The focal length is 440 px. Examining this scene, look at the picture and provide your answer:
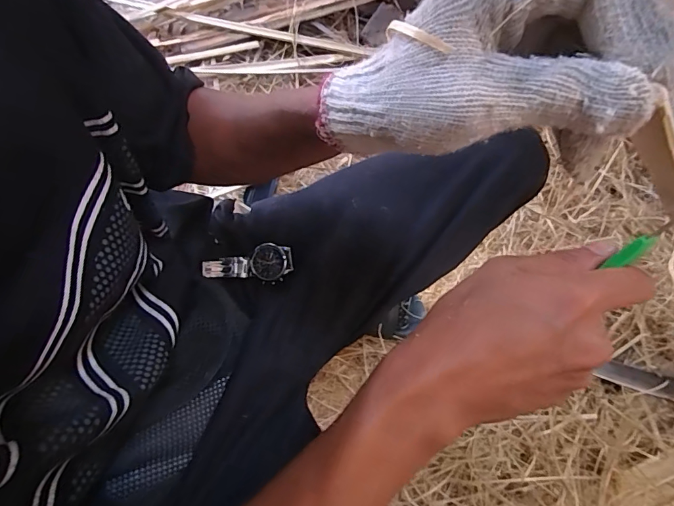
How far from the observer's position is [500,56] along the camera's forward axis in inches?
6.82

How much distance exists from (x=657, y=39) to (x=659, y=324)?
73.9cm

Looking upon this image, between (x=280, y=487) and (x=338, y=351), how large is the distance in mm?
182

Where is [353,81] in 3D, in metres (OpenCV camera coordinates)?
(0.008, -0.086, 0.219)

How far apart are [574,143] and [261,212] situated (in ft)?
1.129

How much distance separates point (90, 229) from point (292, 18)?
2.890 feet

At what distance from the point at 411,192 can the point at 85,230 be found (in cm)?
27.9

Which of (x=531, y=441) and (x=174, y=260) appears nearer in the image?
(x=174, y=260)

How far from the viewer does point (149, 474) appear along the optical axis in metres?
0.336

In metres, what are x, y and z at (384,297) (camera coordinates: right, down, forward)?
(0.045, 0.042, 0.410)

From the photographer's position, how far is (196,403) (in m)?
0.360

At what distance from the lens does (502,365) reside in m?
0.210

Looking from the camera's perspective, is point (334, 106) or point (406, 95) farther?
point (334, 106)

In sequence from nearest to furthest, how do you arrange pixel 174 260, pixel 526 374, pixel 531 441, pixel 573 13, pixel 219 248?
1. pixel 573 13
2. pixel 526 374
3. pixel 174 260
4. pixel 219 248
5. pixel 531 441

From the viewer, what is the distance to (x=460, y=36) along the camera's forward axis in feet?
0.565

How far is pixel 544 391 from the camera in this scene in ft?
0.710

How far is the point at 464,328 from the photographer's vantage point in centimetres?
21.9

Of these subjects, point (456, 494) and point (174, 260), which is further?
point (456, 494)

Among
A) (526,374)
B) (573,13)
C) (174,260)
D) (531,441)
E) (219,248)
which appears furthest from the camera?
(531,441)

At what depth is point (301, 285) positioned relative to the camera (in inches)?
17.17

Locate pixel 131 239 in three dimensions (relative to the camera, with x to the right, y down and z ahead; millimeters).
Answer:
(-148, -10, 313)

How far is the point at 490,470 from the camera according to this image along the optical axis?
2.081 ft

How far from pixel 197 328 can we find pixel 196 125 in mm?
167
